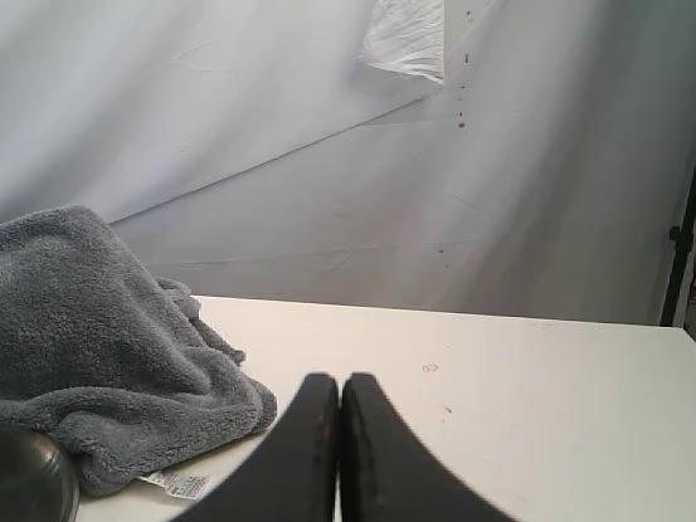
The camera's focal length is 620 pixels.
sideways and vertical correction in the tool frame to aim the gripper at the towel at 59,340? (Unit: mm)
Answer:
left 199; down 131
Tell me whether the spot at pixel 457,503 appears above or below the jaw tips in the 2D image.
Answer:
below
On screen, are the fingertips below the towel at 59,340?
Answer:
yes
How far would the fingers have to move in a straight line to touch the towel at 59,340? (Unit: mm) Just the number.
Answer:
397
